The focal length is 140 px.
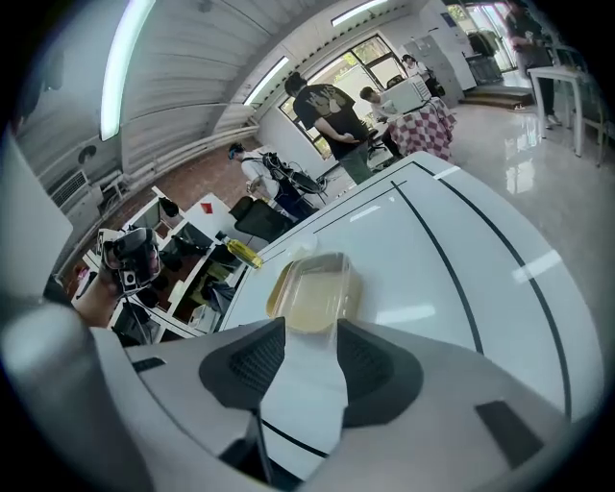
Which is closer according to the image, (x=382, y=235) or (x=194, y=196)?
(x=382, y=235)

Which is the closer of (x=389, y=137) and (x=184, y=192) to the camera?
(x=389, y=137)

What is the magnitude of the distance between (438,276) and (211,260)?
213.3 cm

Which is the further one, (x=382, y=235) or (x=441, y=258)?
(x=382, y=235)

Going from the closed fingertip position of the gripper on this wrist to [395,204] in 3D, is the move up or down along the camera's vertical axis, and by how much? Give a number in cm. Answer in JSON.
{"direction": "up", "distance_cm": 14.1}

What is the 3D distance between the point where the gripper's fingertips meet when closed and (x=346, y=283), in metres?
0.091

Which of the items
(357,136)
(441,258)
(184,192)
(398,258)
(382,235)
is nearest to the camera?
(441,258)

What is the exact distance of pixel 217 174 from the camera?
260.8cm

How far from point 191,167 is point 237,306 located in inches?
126.69

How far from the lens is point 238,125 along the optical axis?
10.391 ft

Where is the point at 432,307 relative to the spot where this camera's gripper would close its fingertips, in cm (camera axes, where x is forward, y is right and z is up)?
(1.7, 14.2, -1.1)

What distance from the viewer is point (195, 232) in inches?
59.27

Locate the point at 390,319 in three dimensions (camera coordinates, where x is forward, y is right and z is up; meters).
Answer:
(0.149, 0.097, -0.084)

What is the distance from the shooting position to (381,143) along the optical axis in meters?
2.739

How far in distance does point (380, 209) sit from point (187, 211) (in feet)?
6.671

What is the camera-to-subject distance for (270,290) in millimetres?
407

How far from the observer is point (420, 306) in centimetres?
13.4

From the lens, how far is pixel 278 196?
179.6cm

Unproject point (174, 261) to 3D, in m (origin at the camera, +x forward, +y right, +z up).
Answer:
(1.153, -1.354, -0.133)

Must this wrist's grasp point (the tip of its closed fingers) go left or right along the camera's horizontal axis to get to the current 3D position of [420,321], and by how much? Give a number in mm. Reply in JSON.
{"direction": "right", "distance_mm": 127}

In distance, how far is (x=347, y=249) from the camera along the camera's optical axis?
27.8 centimetres

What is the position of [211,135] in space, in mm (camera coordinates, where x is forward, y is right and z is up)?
(2338, -2118, 2490)

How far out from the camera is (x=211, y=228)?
164.5 centimetres

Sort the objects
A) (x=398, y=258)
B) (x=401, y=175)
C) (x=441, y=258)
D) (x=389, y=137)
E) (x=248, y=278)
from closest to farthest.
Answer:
(x=441, y=258) → (x=398, y=258) → (x=401, y=175) → (x=248, y=278) → (x=389, y=137)

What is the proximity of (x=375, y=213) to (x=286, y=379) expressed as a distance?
0.340m

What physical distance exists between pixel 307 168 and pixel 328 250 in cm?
473.9

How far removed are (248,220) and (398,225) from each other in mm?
1681
